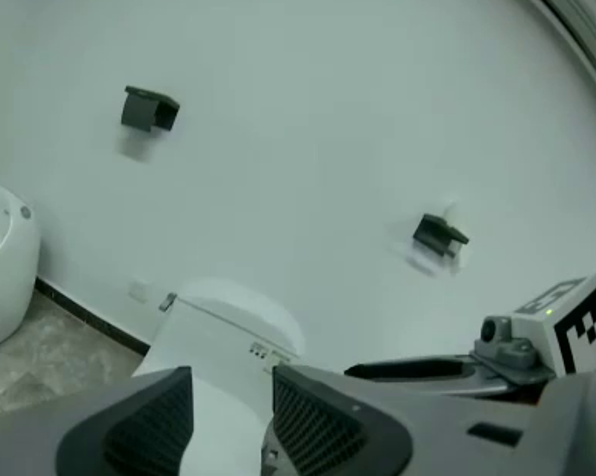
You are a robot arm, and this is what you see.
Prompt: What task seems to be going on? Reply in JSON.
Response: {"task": "possibly handling the toilet lid or seat", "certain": false}

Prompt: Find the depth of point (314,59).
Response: 730mm

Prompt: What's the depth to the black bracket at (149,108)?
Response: 611mm

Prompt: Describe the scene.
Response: A gripper with two dark, textured jaws is seen in what looks like a bathroom with pale walls. A white toilet is just beyond the jaws, and two dark fixtures are mounted on the wall. On the left are a rounded white fixture and a grey tiled floor, and a black-and-white marker is at the right edge.

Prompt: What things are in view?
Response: Gripper jaws, toilet, two dark wall fixtures, white rounded basin or tub, tiled floor, patterned marker

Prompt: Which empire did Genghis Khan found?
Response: The Mongol Empire

